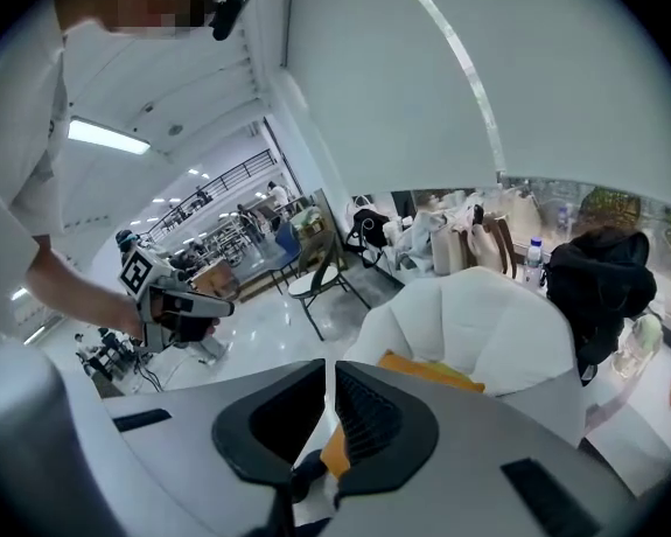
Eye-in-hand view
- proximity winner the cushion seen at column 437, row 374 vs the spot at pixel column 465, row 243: The cushion seen at column 437, row 374.
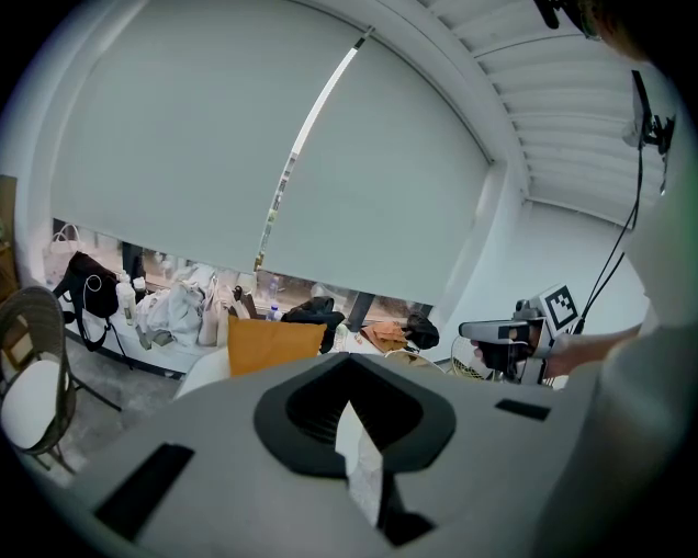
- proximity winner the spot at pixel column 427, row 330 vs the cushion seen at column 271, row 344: The cushion seen at column 271, row 344.
